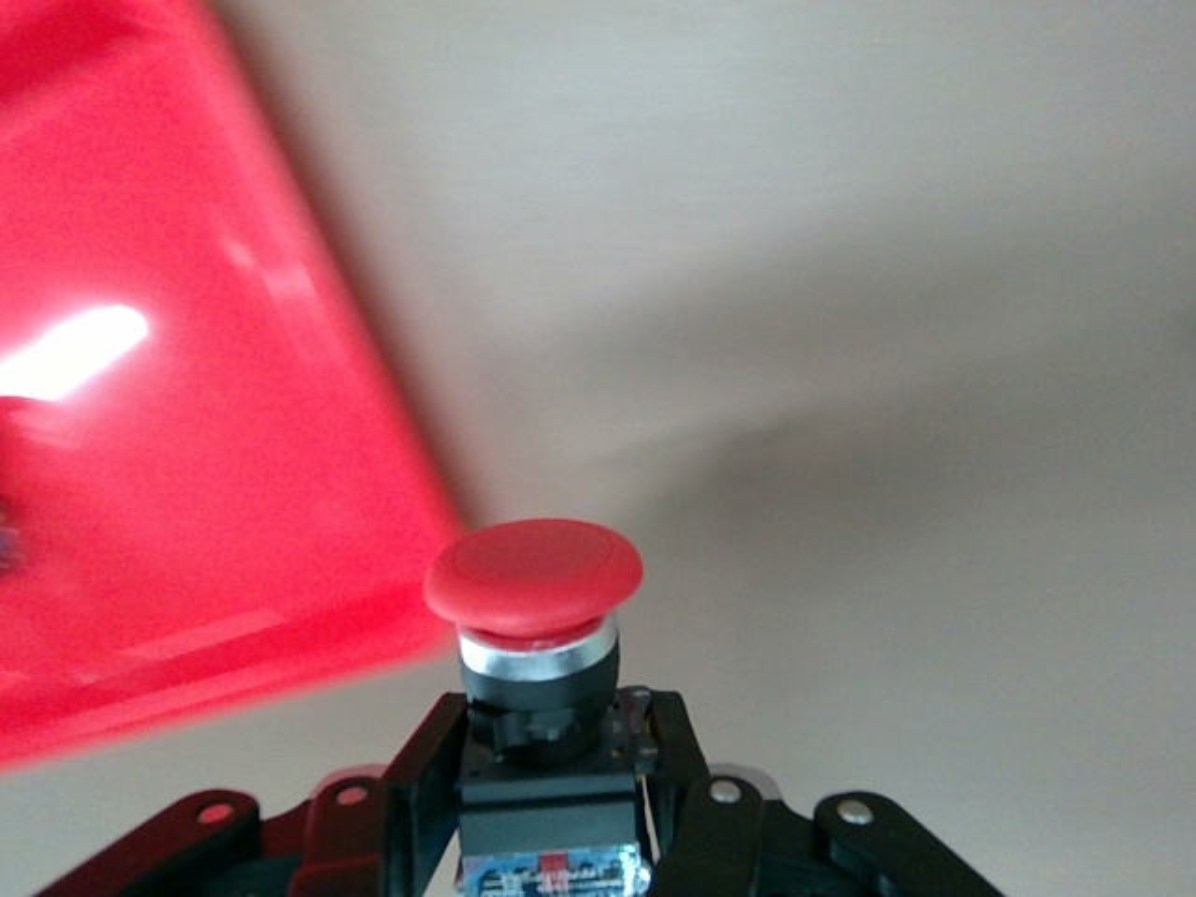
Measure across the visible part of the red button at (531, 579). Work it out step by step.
Real size: about 3.9 cm
Edges: (425, 579), (640, 579)
Size in pixels = 640 - 425 = 215 px
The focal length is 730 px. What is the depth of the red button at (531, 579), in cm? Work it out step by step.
Depth = focal length * real size / size in pixels = 730 * 3.9 / 215 = 13.2 cm
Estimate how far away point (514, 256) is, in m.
0.255
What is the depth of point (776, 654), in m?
0.292
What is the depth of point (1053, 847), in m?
0.303
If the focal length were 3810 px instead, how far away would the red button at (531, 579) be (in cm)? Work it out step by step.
Depth = focal length * real size / size in pixels = 3810 * 3.9 / 215 = 69.1 cm
